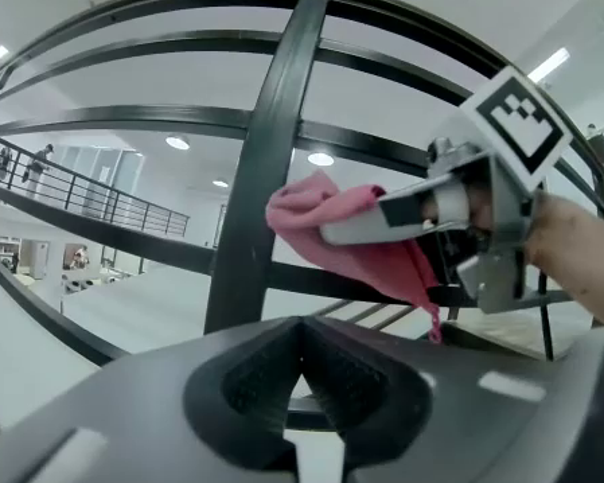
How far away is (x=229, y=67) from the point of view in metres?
2.487

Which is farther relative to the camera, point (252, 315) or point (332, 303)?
point (332, 303)

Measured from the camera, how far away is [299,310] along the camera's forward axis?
145.4 centimetres

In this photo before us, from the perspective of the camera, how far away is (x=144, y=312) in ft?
4.367

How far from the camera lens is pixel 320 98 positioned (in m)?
2.959

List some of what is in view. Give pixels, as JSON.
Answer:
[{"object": "railing", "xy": [76, 193]}, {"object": "cloth", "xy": [302, 221]}, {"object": "post", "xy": [272, 160]}]

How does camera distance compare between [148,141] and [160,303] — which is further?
[148,141]

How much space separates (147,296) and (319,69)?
354.4cm

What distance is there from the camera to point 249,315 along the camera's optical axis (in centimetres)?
22.1

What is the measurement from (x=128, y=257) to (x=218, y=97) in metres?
5.771

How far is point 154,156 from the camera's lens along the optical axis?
4.009 m

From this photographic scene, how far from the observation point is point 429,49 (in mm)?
1691

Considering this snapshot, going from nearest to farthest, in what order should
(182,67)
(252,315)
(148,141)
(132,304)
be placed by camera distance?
1. (252,315)
2. (132,304)
3. (182,67)
4. (148,141)

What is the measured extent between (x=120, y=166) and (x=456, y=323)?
639.1cm

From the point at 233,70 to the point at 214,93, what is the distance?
2.214ft

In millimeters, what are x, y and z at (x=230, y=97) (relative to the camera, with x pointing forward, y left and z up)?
(3125, 1349, 2685)

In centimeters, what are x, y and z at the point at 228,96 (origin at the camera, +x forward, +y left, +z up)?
(308.4, 139.0, 269.0)

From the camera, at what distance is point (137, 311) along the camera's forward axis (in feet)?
4.347
